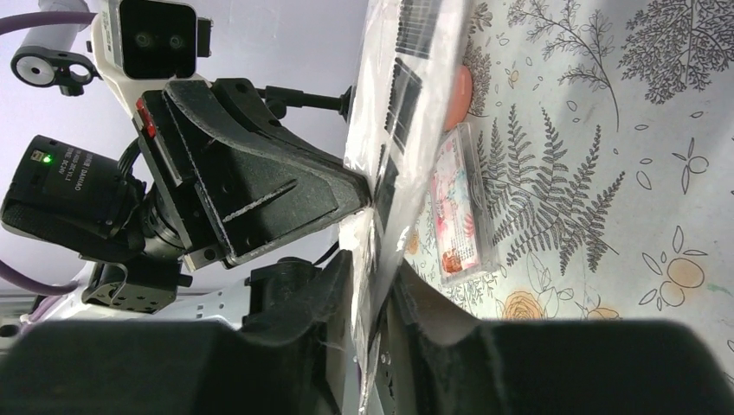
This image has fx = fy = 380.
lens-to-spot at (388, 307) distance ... 10.8 centimeters
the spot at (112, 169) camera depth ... 23.4 centimeters
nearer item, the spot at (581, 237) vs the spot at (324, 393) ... the spot at (324, 393)
